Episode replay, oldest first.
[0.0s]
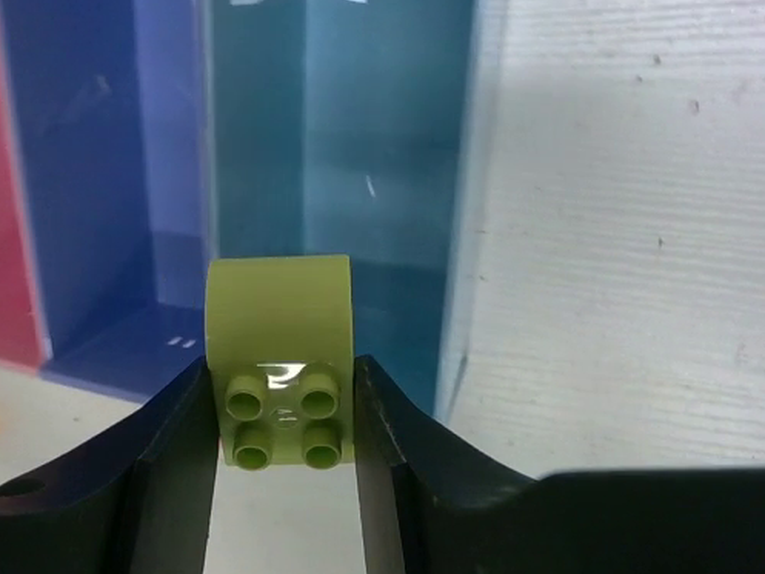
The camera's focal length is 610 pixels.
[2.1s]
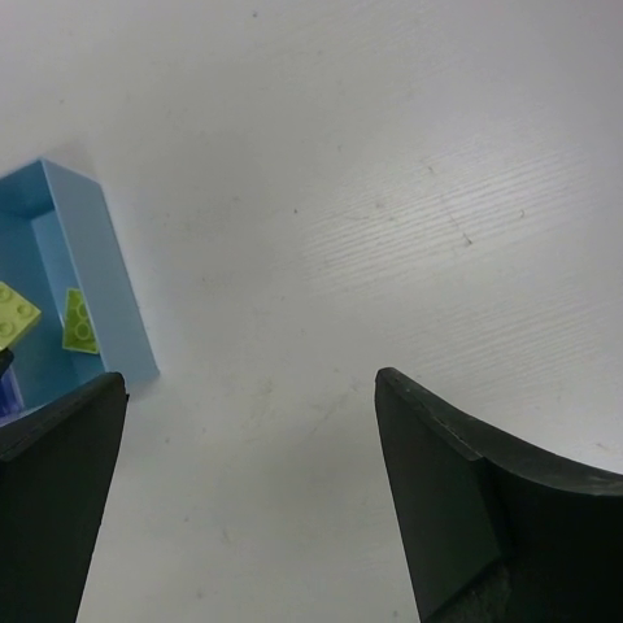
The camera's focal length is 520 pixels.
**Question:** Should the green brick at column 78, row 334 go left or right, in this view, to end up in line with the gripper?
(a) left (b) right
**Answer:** (b) right

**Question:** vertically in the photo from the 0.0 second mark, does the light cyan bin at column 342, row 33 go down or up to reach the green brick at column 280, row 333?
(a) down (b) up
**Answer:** (a) down

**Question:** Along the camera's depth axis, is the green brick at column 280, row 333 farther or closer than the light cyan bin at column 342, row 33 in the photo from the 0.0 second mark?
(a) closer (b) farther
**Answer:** (a) closer

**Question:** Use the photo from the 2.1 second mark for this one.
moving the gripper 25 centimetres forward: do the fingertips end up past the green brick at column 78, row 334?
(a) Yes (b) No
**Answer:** (a) Yes

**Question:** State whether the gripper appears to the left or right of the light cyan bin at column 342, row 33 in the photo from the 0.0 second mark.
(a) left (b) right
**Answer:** (a) left

